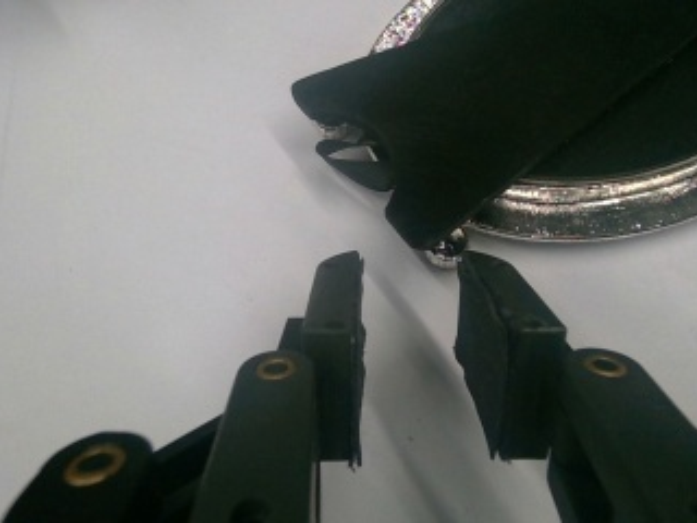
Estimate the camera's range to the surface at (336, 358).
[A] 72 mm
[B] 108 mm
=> A
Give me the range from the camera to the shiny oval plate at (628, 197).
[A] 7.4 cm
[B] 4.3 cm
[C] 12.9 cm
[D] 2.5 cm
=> C
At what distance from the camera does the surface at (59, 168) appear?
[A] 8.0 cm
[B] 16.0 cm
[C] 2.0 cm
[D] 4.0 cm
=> B
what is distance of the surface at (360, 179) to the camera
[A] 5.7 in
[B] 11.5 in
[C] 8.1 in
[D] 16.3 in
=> A
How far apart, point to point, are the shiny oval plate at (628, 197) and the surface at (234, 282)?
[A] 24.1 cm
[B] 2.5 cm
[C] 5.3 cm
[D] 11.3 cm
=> D
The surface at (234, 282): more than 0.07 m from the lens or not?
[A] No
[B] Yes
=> B
